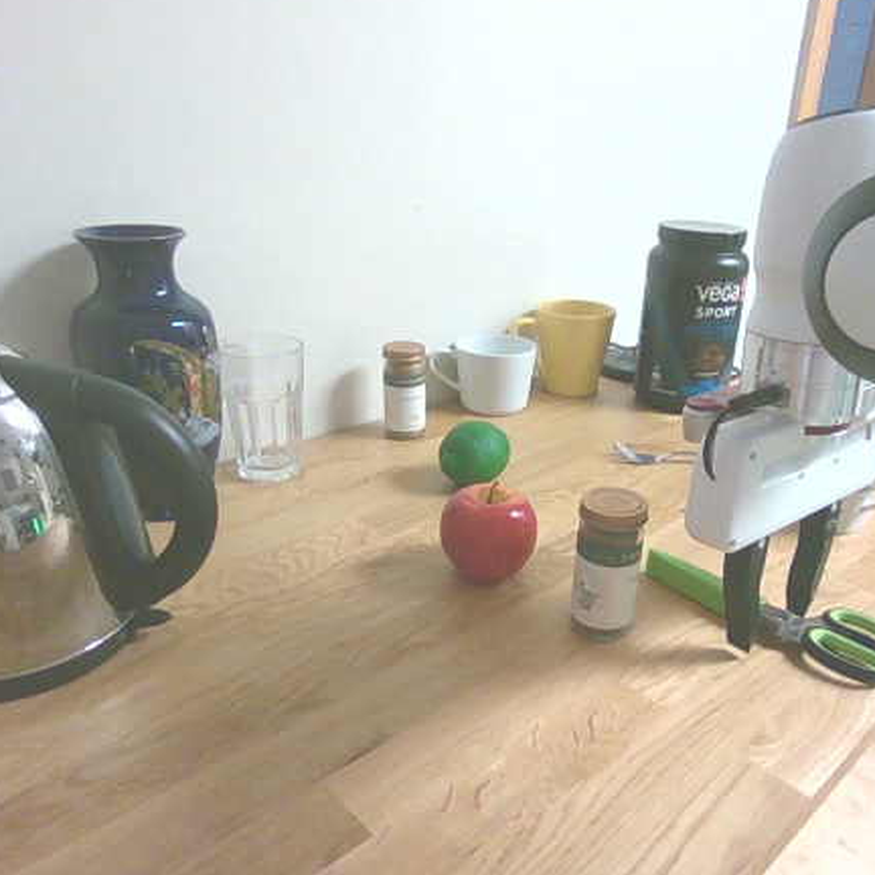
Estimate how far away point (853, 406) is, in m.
0.490
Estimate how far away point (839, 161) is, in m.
0.441
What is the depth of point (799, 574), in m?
0.612
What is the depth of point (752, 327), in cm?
50.6
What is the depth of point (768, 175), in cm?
48.0
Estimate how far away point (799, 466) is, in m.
0.516
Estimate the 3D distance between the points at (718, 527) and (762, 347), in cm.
11.8
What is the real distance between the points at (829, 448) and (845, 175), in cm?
18.2
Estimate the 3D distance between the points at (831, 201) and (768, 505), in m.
0.184
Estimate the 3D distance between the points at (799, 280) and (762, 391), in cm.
6.9
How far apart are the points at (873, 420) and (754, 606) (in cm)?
16.2
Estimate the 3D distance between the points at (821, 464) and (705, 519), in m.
0.104
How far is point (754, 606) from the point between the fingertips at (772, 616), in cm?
5.7
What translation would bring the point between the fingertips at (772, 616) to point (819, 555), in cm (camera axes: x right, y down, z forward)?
3.6, -4.5, 0.2
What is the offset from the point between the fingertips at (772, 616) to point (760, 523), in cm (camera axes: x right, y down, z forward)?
-3.8, -7.6, -8.9
